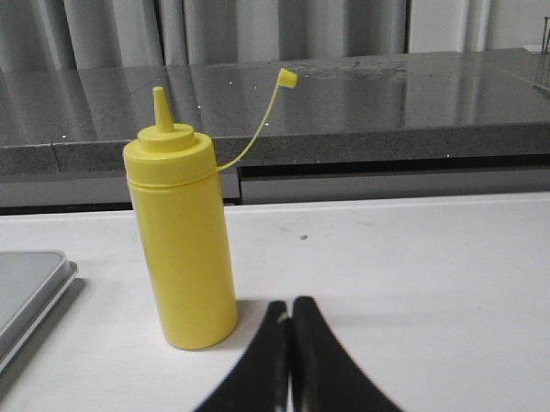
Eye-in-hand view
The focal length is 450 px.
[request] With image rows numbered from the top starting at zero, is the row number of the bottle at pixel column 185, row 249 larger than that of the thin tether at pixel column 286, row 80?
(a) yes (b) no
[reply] (a) yes
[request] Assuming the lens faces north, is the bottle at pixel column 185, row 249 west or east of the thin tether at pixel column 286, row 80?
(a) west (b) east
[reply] (a) west
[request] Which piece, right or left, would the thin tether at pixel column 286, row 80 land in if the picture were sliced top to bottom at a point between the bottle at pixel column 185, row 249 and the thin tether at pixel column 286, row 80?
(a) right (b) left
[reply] (a) right
